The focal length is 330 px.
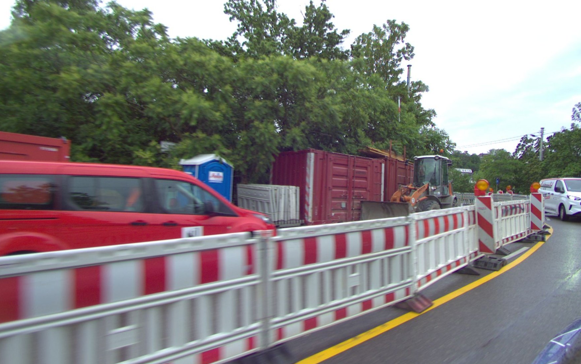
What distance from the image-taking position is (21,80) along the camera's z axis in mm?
9764

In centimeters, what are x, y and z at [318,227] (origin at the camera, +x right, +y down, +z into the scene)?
(95, 147, 1115)

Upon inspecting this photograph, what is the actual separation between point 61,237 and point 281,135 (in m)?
8.21

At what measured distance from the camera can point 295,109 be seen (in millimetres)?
11688

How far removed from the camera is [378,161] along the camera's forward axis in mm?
12606

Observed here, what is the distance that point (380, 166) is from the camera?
1268 cm

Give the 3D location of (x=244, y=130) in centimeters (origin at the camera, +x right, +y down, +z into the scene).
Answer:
(-146, -160, 1061)

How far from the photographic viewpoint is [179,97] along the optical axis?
884 cm

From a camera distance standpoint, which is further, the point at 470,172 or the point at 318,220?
the point at 470,172

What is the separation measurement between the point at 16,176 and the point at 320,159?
789 centimetres

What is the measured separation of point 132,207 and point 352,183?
8.08 m

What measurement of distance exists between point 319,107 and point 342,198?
3.09 m

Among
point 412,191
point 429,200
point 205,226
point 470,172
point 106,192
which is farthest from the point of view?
point 470,172

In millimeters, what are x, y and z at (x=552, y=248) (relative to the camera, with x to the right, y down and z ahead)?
(6229, 1505, 7728)

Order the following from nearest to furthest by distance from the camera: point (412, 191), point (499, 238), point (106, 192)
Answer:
1. point (106, 192)
2. point (499, 238)
3. point (412, 191)

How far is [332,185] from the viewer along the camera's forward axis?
11.0 meters

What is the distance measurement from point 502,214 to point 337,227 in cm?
497

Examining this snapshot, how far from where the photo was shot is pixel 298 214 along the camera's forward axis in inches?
419

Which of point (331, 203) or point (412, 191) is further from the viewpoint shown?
point (412, 191)

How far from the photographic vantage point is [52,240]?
4.18 m

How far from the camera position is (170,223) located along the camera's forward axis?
16.2 feet

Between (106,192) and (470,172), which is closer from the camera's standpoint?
(106,192)

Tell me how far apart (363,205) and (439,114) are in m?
17.5
